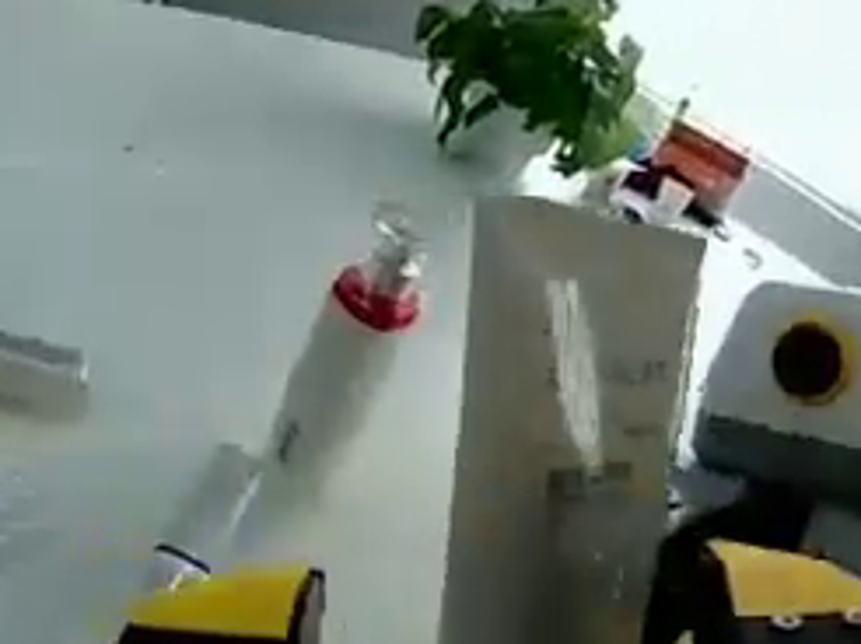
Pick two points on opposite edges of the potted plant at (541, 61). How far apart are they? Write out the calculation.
Physical size ≈ 34.3 cm
Edge pixels: (425, 46), (636, 75)
Size in pixels = √((636 − 425)² + (75 − 46)²) = 213 px
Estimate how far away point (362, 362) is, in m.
0.355
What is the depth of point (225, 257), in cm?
57.9
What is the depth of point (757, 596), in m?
0.088
